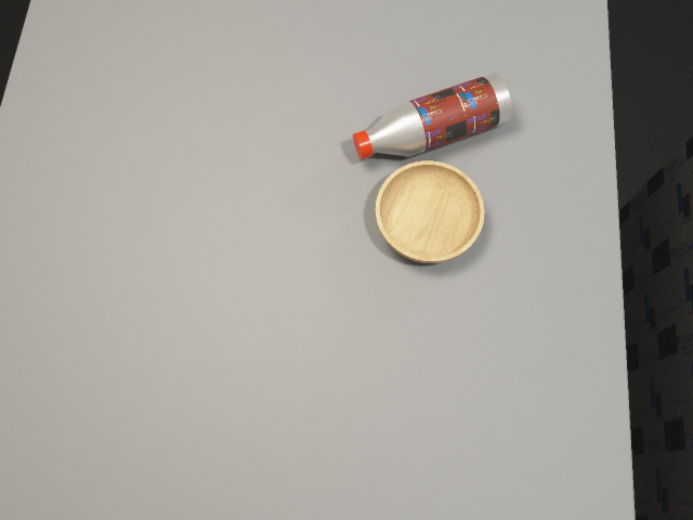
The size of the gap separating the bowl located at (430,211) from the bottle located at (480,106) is 1.2 centimeters.
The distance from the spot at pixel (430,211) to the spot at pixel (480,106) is 12.6 centimeters.
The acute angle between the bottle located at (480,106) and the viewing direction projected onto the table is 70°.
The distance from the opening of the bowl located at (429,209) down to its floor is 2.6 centimeters.
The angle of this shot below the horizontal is 71°.
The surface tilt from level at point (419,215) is 0°.
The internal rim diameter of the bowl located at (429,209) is 10.8 centimeters.
